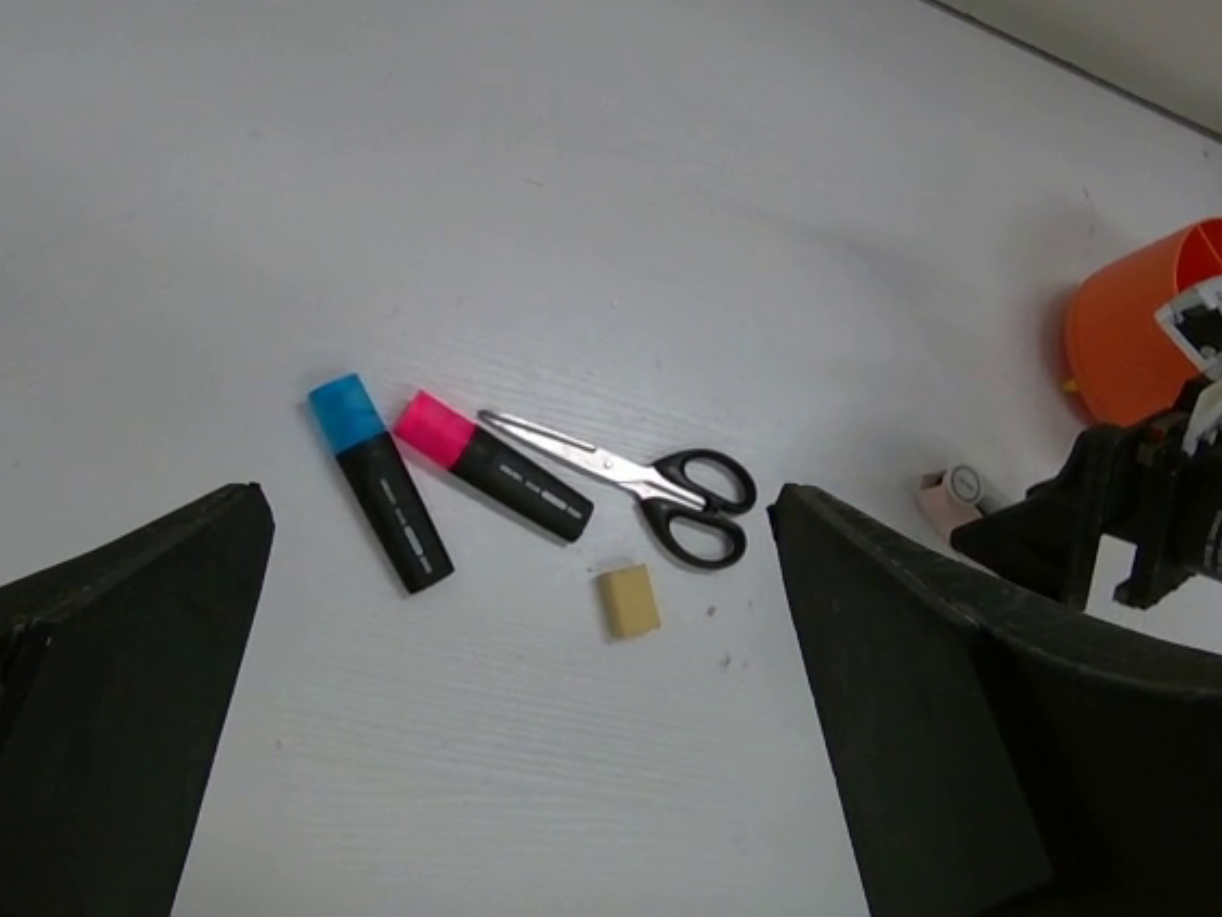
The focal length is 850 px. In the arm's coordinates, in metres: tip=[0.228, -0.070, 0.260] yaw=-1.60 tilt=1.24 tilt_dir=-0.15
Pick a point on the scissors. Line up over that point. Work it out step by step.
Scissors: pixel (661, 484)
Where the gripper would land: (350, 619)
Error right in the picture ~ 0.155 m
Error up in the picture ~ 0.073 m
Picture right, in the arm's axes = (cos(yaw), sin(yaw)) = (cos(-1.60), sin(-1.60)) = (-0.029, -1.000)
Picture up, in the arm's axes = (-sin(yaw), cos(yaw)) = (1.000, -0.029)
Move = error right * picture right + error up * picture up = 0.155 * (-0.029, -1.000) + 0.073 * (1.000, -0.029) = (0.069, -0.157) m
Target = tip + move = (0.228, -0.070) + (0.069, -0.157) = (0.297, -0.227) m
Distance to move = sqrt(0.069**2 + (-0.157)**2) = 0.171 m
Already lined up (within 0.02 m)? 0.171 >= 0.02, so no
